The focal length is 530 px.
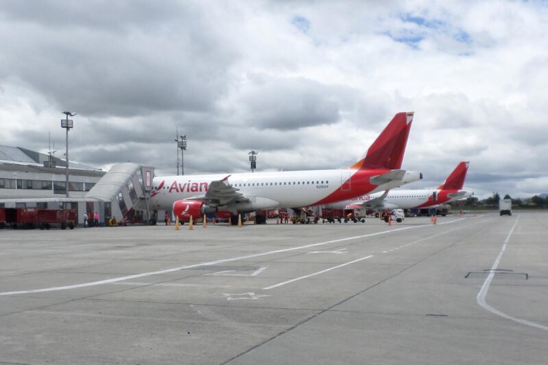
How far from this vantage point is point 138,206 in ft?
155

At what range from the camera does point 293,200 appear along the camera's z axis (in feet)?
137

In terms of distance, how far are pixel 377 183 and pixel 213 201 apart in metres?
12.4

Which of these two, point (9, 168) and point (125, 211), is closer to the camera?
point (125, 211)

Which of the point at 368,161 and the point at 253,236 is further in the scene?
the point at 368,161

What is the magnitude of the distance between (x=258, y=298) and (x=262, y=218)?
1512 inches

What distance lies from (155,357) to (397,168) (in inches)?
1393

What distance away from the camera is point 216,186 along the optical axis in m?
38.0

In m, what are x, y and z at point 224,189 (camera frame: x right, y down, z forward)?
(-3.63, 0.50, 38.62)

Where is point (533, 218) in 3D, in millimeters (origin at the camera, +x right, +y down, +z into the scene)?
(27924, 3900, 56719)

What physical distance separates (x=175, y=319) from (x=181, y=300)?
4.56 feet

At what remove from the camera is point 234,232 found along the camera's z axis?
2995cm

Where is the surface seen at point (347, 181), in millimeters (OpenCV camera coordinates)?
(5439, -51, 39000)

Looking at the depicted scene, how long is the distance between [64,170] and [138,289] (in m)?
58.8

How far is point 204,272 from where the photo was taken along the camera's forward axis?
38.7 ft

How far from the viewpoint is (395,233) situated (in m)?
26.8

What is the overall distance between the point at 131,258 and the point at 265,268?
191 inches

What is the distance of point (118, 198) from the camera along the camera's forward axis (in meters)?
43.7

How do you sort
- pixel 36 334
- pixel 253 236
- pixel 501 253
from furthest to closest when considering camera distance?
pixel 253 236 > pixel 501 253 > pixel 36 334

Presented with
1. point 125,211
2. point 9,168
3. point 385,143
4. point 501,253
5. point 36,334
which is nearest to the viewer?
point 36,334

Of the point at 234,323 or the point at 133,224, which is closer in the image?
the point at 234,323

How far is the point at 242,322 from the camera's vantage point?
666 cm

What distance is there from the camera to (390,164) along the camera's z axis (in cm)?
3847
